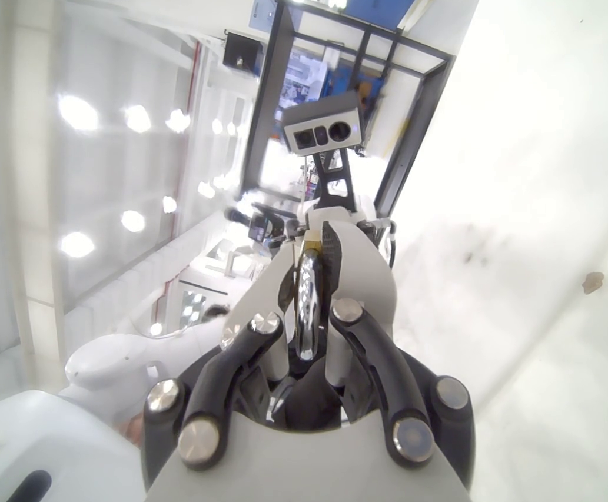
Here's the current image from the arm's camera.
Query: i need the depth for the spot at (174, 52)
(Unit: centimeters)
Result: 397.5 cm from the camera.
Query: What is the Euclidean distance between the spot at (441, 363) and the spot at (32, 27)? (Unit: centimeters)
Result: About 403.4 cm.
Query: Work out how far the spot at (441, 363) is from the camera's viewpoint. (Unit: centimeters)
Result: 28.4 cm, roughly.
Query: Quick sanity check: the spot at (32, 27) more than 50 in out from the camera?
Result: yes
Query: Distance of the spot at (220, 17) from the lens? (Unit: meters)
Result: Maybe 2.930 m.
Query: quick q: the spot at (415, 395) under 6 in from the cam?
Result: yes
